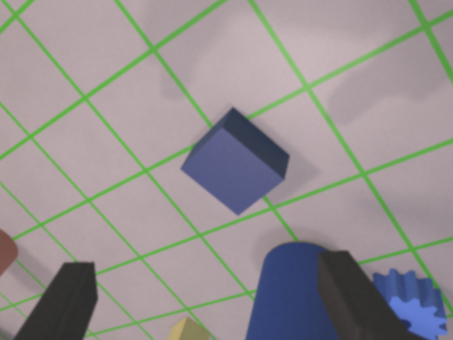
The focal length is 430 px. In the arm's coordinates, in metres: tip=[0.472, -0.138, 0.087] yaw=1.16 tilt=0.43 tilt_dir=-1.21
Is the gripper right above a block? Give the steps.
Block: pixel (236, 162)
Going straight down, the gripper lands at: (263, 122)
Error right in the image ≈ -0.010 m
Error up in the image ≈ -0.012 m
Image right, in the arm's axes = (cos(yaw), sin(yaw)) = (cos(1.16), sin(1.16)) = (0.399, 0.917)
Image up, in the arm's axes = (-sin(yaw), cos(yaw)) = (-0.917, 0.399)
Move = error right * image right + error up * image up = -0.010 * (0.399, 0.917) + (-0.012) * (-0.917, 0.399) = (0.007, -0.014) m
New position = tip + move = (0.472, -0.138) + (0.007, -0.014) = (0.479, -0.152) m
Distance to move = sqrt(0.007^2 + (-0.014)^2) = 0.016 m
Lined up (within 0.02 m)? 0.016 < 0.02, so yes
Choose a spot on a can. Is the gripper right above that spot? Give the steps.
Can: pixel (291, 328)
Going straight down, the gripper lands at: (263, 122)
Error right in the image ≈ 0.027 m
Error up in the image ≈ -0.074 m
Image right, in the arm's axes = (cos(yaw), sin(yaw)) = (cos(1.16), sin(1.16)) = (0.399, 0.917)
Image up, in the arm's axes = (-sin(yaw), cos(yaw)) = (-0.917, 0.399)
Move = error right * image right + error up * image up = 0.027 * (0.399, 0.917) + (-0.074) * (-0.917, 0.399) = (0.079, -0.005) m
New position = tip + move = (0.472, -0.138) + (0.079, -0.005) = (0.551, -0.143) m
Distance to move = sqrt(0.079^2 + (-0.005)^2) = 0.079 m
Lined up (within 0.02 m)? 0.079 >= 0.02, so no
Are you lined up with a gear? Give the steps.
Gear: pixel (414, 302)
Going straight down, the gripper lands at: (263, 122)
Error right in the image ≈ 0.089 m
Error up in the image ≈ -0.089 m
Image right, in the arm's axes = (cos(yaw), sin(yaw)) = (cos(1.16), sin(1.16)) = (0.399, 0.917)
Image up, in the arm's axes = (-sin(yaw), cos(yaw)) = (-0.917, 0.399)
Move = error right * image right + error up * image up = 0.089 * (0.399, 0.917) + (-0.089) * (-0.917, 0.399) = (0.117, 0.046) m
New position = tip + move = (0.472, -0.138) + (0.117, 0.046) = (0.589, -0.092) m
Distance to move = sqrt(0.117^2 + 0.046^2) = 0.126 m
Lined up (within 0.02 m)? 0.126 >= 0.02, so no
